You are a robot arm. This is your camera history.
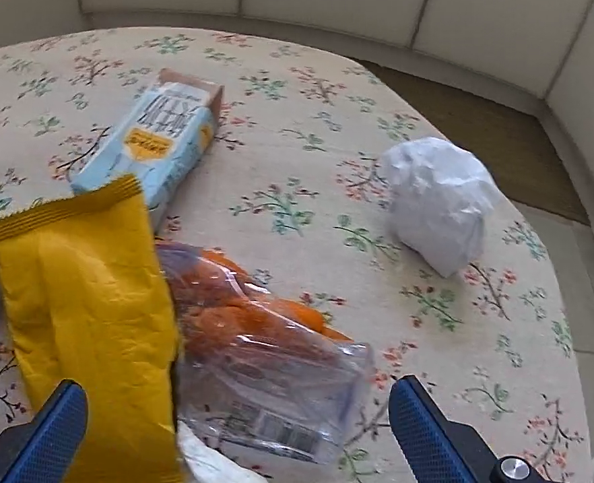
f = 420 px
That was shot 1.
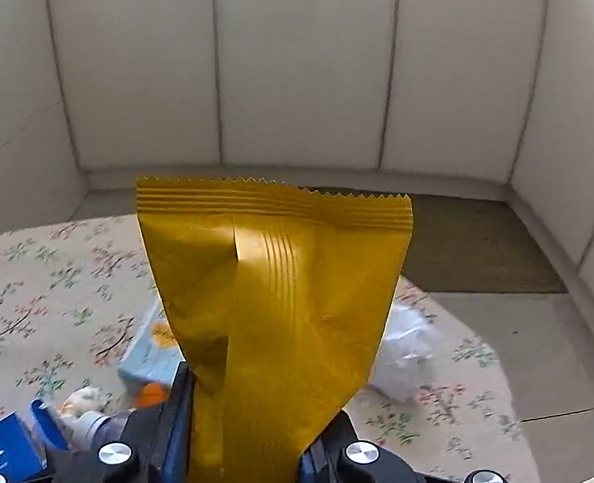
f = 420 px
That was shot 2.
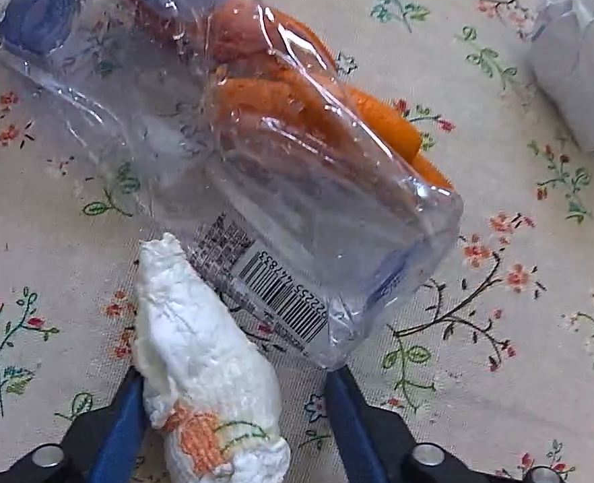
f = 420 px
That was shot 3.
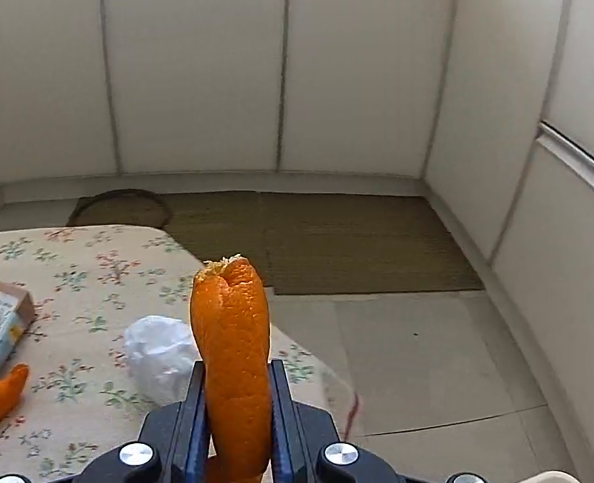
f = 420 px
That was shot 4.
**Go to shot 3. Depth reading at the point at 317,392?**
The camera is 119 mm from the point at 317,392.

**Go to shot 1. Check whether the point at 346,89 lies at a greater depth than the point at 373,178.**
yes

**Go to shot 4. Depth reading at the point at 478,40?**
Looks like 767 mm.

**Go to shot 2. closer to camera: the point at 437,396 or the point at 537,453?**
The point at 437,396 is closer.

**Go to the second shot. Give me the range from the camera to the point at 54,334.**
Its depth is about 334 mm.

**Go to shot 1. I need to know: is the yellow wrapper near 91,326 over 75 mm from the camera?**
yes

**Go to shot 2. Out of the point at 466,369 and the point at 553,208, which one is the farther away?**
The point at 553,208 is the farther one.

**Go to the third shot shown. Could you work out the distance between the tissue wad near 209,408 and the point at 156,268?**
37 mm

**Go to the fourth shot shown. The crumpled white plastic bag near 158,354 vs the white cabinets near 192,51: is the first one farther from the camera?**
no

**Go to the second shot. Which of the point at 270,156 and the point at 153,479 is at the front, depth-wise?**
The point at 153,479, by the look of it.

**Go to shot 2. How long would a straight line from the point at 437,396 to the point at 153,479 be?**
roughly 310 mm

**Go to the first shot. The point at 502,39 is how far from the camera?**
Maybe 818 mm.

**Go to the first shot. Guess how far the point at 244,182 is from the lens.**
It's roughly 266 mm from the lens.

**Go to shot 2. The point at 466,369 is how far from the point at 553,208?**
It's about 730 mm.

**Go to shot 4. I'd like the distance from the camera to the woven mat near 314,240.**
Somewhere near 958 mm.

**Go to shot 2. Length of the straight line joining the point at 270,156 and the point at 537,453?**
Close to 864 mm.

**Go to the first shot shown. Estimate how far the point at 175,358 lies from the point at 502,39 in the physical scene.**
~1011 mm

